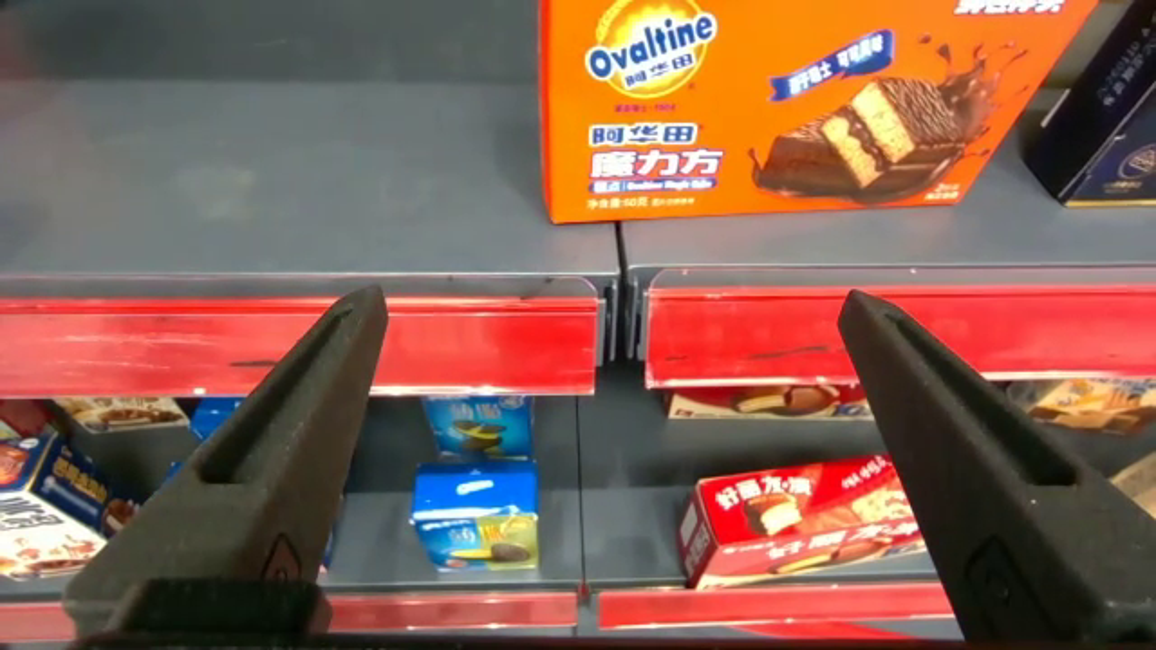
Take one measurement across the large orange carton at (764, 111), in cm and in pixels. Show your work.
Physical size ≈ 17.5 cm
Endpoints: (542, 111), (1019, 111)
Size in pixels = 1019 - 542 = 477 px
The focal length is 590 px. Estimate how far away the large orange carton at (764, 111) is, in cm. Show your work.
Distance = focal length × physical size / size in pixels = 590 × 17.5 / 477 = 21.6 cm
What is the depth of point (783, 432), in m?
0.620
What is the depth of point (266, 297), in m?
0.222
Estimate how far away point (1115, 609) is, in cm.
6.4
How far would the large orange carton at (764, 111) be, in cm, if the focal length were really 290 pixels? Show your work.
Distance = focal length × physical size / size in pixels = 290 × 17.5 / 477 = 10.6 cm
